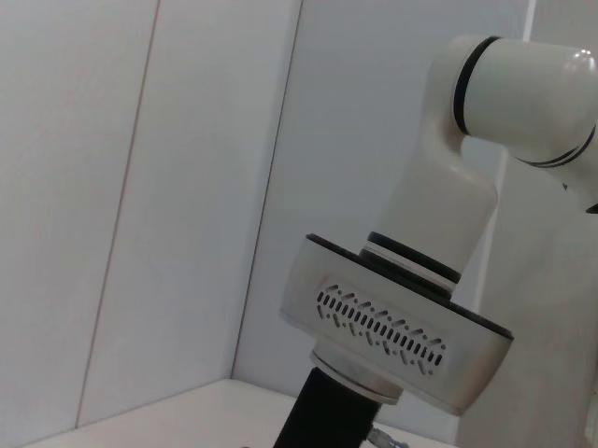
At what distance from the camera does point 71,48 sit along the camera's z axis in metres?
0.57

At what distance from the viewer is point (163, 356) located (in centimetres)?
81.5

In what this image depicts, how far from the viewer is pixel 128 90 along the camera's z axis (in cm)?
65.4

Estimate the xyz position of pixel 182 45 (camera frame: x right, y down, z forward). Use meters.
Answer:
(-0.142, -0.234, 0.738)

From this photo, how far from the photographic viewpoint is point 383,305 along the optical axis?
34.1 centimetres

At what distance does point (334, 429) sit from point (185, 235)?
0.50 meters

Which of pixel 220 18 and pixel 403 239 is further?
pixel 220 18

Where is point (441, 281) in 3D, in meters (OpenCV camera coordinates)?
(0.093, 0.034, 0.356)

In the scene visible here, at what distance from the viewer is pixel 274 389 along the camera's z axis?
1.00m

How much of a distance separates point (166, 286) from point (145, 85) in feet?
0.91

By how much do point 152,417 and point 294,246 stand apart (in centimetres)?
38.5

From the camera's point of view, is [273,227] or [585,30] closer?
[273,227]

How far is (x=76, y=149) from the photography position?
593 millimetres

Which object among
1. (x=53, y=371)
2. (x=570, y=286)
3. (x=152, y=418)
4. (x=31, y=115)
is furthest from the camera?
(x=570, y=286)

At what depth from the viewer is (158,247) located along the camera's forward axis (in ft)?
2.49

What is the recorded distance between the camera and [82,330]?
2.128 feet

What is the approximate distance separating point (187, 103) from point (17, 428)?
0.44 m

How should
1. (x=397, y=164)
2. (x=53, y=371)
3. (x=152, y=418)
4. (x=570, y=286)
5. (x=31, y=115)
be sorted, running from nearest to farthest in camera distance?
(x=31, y=115) < (x=53, y=371) < (x=152, y=418) < (x=397, y=164) < (x=570, y=286)

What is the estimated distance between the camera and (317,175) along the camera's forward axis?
100.5 cm

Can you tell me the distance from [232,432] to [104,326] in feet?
0.75

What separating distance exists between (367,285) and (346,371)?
60 mm

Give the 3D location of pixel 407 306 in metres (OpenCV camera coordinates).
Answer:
(0.068, 0.048, 0.337)

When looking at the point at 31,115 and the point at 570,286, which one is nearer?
the point at 31,115
